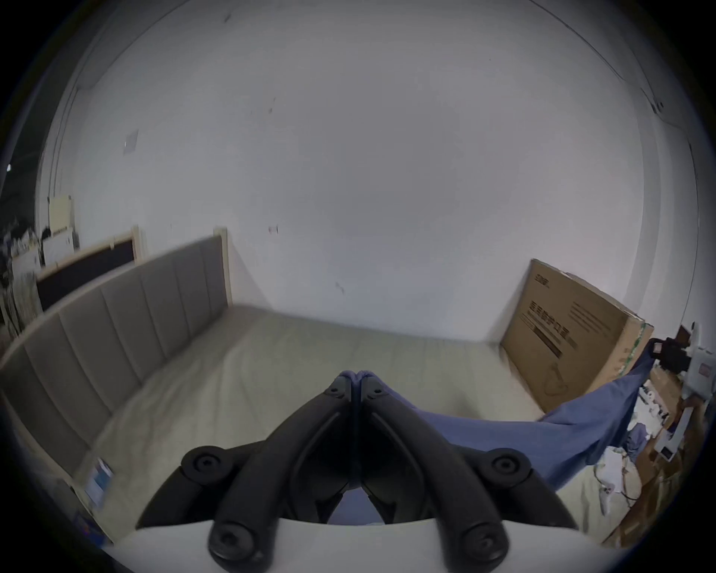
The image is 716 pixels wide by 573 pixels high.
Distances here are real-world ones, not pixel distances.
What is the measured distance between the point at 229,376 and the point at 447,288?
949 mm

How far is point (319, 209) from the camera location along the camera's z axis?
0.83 metres

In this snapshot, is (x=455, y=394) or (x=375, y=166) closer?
(x=455, y=394)

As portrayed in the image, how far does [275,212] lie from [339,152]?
1.227 ft

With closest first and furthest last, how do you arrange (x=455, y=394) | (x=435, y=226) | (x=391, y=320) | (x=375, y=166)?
(x=455, y=394) → (x=375, y=166) → (x=435, y=226) → (x=391, y=320)

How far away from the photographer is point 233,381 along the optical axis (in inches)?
22.13

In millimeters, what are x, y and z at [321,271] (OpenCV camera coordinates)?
(-166, -73, 936)

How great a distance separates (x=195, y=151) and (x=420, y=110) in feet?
3.55

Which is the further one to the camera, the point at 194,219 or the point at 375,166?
the point at 194,219

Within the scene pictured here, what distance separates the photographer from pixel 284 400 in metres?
0.55

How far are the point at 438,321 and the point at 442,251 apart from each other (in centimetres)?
34.9

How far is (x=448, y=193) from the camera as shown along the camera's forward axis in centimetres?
76.8

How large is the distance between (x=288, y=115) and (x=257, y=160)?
0.795ft

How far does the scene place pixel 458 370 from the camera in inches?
30.39

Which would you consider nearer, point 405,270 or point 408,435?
point 408,435

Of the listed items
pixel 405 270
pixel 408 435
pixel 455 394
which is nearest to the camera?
pixel 408 435

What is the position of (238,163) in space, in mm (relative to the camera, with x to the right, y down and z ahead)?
(-550, -564, 761)

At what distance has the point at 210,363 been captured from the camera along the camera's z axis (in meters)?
0.60

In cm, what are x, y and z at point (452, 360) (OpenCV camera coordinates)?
(40.7, 31.9, 83.0)

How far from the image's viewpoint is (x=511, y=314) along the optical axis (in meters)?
0.95

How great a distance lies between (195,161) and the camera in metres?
0.74

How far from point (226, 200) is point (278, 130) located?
1.333 feet

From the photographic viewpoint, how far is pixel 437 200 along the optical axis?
784 mm
